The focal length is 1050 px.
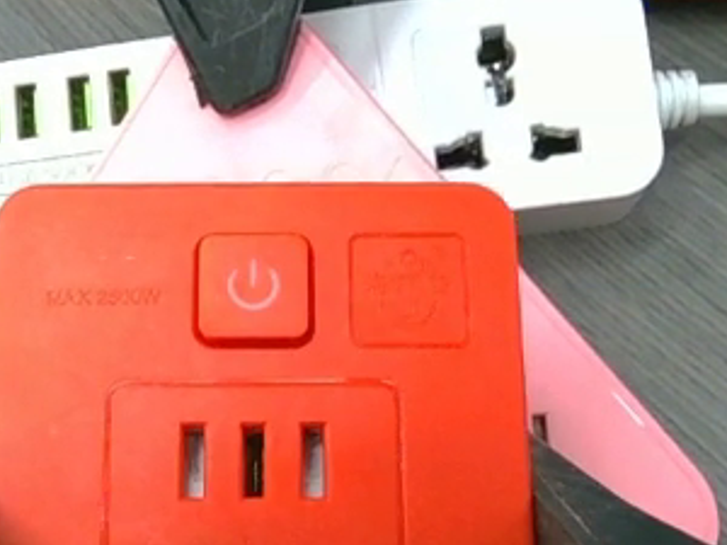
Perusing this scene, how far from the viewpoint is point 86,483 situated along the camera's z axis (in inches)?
4.25

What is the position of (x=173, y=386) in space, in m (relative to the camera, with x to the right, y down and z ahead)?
(-0.021, 0.012, 0.111)

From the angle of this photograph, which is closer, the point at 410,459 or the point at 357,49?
the point at 410,459

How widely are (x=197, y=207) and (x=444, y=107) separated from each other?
118 mm

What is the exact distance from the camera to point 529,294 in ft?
0.614

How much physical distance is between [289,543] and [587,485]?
1.31 inches

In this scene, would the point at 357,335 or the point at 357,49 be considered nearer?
the point at 357,335

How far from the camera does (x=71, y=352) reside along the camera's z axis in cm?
11.1

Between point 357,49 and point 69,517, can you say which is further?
point 357,49

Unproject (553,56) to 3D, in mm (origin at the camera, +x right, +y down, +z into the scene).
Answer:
(39, -45, 226)

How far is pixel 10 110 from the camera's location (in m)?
0.229

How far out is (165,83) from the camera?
7.84 inches

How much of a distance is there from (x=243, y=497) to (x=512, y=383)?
31 millimetres

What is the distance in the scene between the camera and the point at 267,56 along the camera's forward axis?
0.184 meters

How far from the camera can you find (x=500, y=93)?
22.6 cm

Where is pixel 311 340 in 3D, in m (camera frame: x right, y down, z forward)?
(-0.006, 0.007, 0.113)

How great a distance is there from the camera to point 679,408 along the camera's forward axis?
21.9cm

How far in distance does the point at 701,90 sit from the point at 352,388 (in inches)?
6.33

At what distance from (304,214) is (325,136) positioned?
2.93 inches

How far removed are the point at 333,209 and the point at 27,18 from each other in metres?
0.235

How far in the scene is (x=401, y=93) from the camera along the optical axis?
0.740 ft
